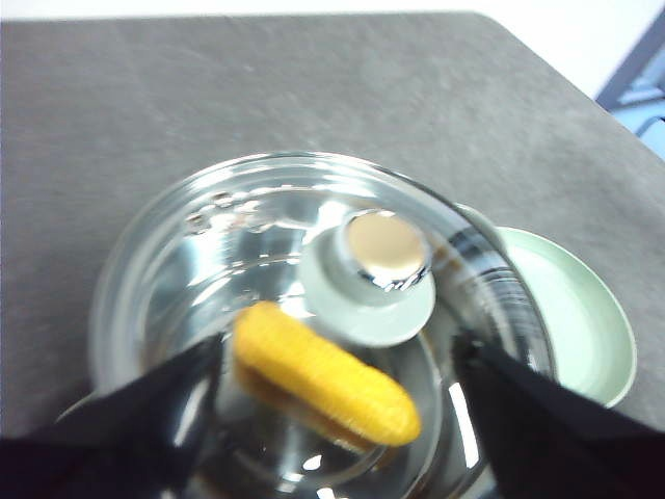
Work out how much the end effector should move sideways and vertically to point at the corn near (306, 364). (Unit: centimetres) No need to be exact.
left by 2 cm, down by 9 cm
Which of the lid near (220, 244) and the plate near (592, 338) is closer to the fingertips of the robot arm?
the lid
What forward advance puts the fingertips level with the corn near (306, 364) (centimetres)? No need to be exact.
13 cm
